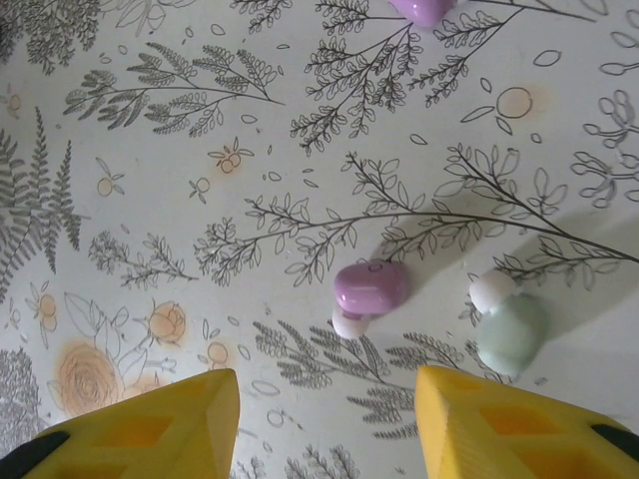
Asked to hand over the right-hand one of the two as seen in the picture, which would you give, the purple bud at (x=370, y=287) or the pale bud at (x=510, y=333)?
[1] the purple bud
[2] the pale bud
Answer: 2
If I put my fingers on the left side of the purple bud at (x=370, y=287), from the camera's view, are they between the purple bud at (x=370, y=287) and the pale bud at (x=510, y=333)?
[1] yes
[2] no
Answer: 2
